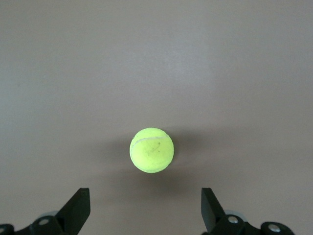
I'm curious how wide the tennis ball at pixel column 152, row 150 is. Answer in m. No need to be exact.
The tennis ball at pixel column 152, row 150: about 0.06 m.
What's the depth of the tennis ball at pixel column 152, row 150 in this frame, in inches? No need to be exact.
Close to 10 in.
